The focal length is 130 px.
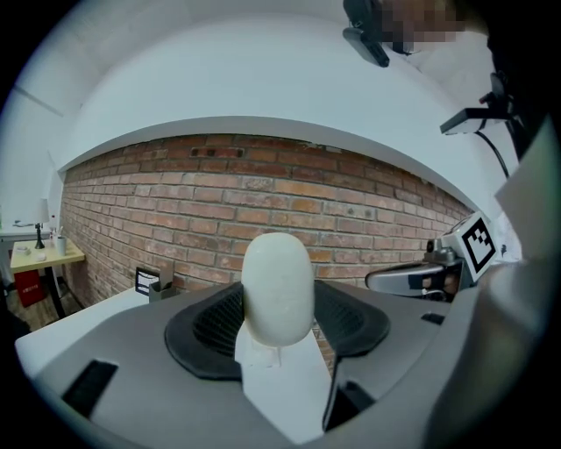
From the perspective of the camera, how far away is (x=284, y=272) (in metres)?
0.093

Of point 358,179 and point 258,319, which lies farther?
point 358,179

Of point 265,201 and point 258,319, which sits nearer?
point 258,319

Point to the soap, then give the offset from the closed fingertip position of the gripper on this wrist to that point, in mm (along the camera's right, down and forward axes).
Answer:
(277, 281), offset (-10, -11, -20)

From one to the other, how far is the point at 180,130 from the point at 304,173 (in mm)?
489

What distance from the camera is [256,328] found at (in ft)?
0.271

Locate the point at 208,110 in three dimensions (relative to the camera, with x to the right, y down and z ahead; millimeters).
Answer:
(-221, -349, 304)

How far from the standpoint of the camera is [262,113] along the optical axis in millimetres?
315

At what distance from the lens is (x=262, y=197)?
45.3cm

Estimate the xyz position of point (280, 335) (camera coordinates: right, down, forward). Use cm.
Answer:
(0.0, 8.2, 7.9)

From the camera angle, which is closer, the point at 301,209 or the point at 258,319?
the point at 258,319

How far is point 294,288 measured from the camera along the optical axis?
9.0 cm

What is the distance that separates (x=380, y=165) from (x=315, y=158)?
324 mm

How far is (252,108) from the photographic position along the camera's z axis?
1.026ft

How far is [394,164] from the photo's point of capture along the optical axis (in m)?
0.432

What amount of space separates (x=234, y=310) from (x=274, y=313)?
28 millimetres

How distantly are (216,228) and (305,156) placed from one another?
421 millimetres

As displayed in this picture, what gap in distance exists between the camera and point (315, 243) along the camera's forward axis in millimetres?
460
